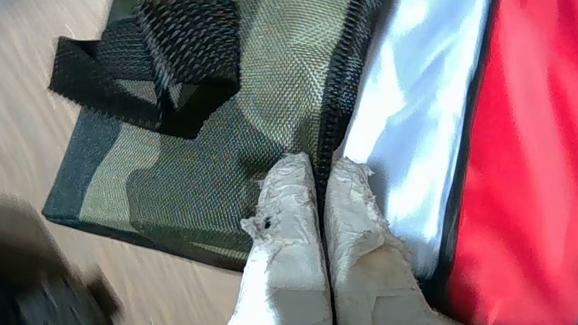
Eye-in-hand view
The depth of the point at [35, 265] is 44.3 centimetres.
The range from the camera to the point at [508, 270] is 39.0 centimetres.
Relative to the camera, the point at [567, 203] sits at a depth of 38.5 centimetres.
